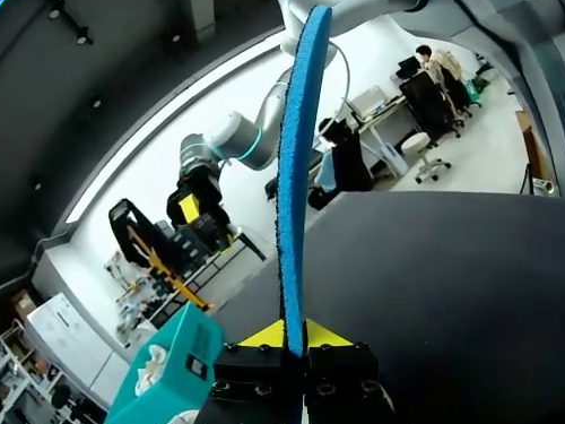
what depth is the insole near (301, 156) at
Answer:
~0.07 m
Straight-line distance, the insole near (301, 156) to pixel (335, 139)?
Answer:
~2.09 m
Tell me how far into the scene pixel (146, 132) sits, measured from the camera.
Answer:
~2.62 m
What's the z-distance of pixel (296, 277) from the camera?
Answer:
~0.08 m
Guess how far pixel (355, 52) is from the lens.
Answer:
~3.24 m
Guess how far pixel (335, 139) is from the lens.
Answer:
~2.01 m
